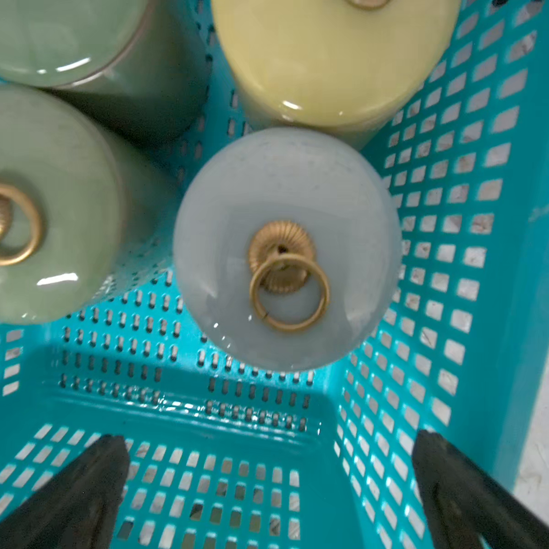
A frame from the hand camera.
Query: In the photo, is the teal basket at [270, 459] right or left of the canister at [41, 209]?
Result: right
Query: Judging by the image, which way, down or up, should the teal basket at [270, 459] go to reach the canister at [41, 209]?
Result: up
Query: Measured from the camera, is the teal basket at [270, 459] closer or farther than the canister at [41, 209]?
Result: farther
